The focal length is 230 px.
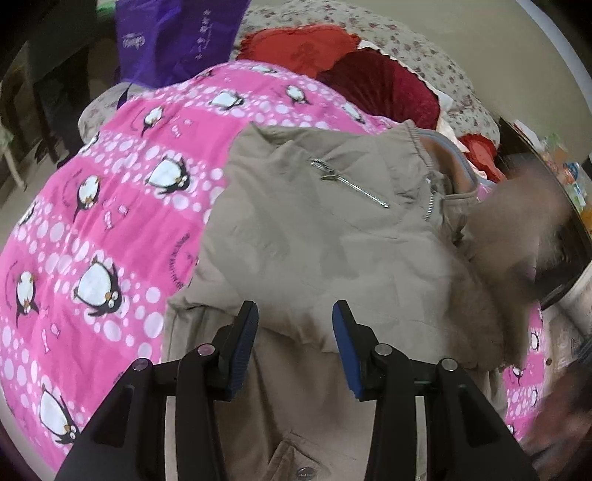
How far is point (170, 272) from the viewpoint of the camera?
17.3 centimetres

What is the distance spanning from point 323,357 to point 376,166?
8.14 inches

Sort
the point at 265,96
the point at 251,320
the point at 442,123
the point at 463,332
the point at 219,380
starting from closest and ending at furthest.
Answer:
the point at 219,380 → the point at 251,320 → the point at 463,332 → the point at 265,96 → the point at 442,123

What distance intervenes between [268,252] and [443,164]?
0.862 feet

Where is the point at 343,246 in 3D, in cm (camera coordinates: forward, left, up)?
(21.5, -4.5, 0.1)

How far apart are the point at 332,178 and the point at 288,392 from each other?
0.205 metres

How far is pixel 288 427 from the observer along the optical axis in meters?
0.132

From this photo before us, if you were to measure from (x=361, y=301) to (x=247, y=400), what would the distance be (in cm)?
12.7

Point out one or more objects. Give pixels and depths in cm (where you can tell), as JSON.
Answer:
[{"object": "khaki jacket", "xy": [333, 252], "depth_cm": 21.0}, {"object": "purple bag", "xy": [174, 37]}, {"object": "pink penguin-print blanket", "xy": [111, 229], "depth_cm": 16.4}]

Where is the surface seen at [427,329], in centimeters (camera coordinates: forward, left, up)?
(18.4, -12.7, -7.8)

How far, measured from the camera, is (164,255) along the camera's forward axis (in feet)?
0.580

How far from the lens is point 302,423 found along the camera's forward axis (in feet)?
0.439

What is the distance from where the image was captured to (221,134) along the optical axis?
23.4 cm

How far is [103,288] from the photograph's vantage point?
0.461 ft

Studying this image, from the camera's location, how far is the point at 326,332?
0.166 m

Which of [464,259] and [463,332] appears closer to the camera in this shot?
[463,332]

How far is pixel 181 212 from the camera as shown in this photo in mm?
196
